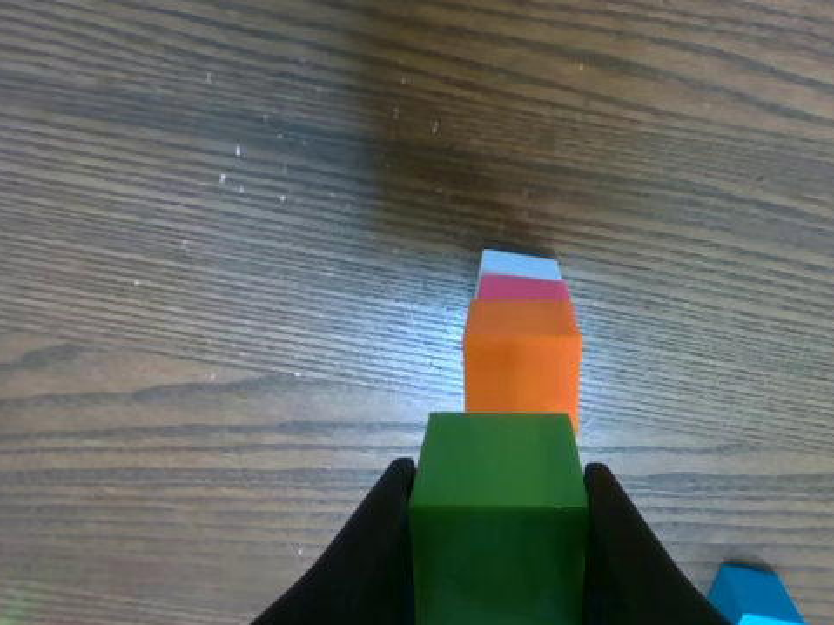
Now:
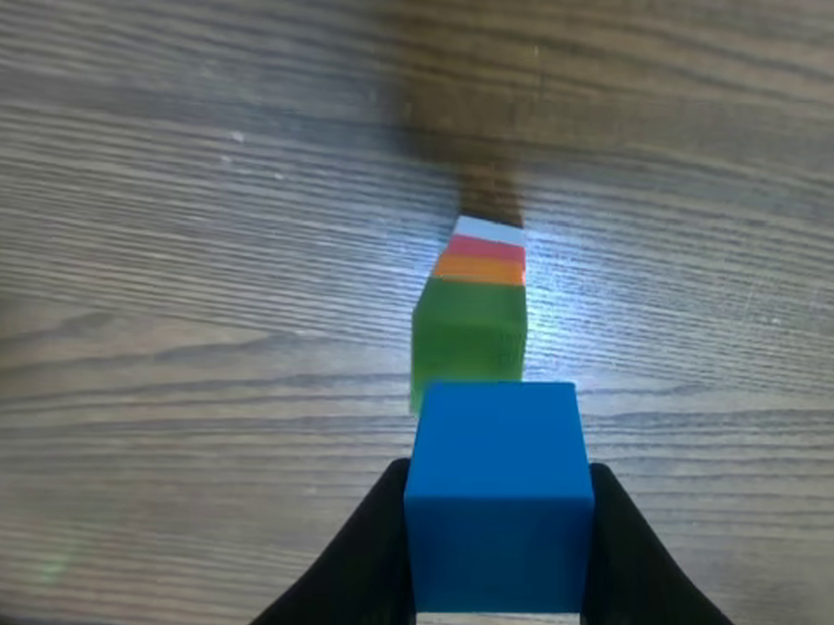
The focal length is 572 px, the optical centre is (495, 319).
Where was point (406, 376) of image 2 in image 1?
[416, 426]
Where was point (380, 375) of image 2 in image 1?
[386, 424]
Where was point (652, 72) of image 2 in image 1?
[709, 96]
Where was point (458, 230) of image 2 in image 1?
[486, 263]
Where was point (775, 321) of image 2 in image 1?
[831, 375]
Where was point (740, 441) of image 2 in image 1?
[786, 507]
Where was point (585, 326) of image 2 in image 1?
[620, 376]
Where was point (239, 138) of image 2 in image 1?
[238, 152]
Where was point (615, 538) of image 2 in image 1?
on the gripper
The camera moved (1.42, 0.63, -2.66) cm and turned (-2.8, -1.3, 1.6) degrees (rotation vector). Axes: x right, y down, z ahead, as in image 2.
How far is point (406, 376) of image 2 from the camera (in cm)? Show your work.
Match in image 1: (416, 426)
Lens distortion: small
With the camera's turn undone = (416, 426) rotated by (2.8, 1.3, -1.6) degrees = (432, 399)
Disparity in x = 432 - 406 = 26 px
Pixels from centre = 432 - 495 = -63 px
Depth = (focal length * move right - pixels from centre * move ahead) / disparity = (572 * 1.42 - (-63) * (-2.66)) / 26 = (812.24 - 167.58) / 26 = 644.66 / 26 = 24.8 cm
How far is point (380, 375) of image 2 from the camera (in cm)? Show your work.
Match in image 1: (386, 424)
Lens distortion: small
With the camera's turn undone = (386, 424) rotated by (2.8, 1.3, -1.6) degrees = (403, 398)
Disparity in x = 403 - 380 = 23 px
Pixels from centre = 403 - 495 = -92 px
Depth = (focal length * move right - pixels from centre * move ahead) / disparity = (572 * 1.42 - (-92) * (-2.66)) / 23 = (812.24 - 244.72) / 23 = 567.52 / 23 = 24.7 cm
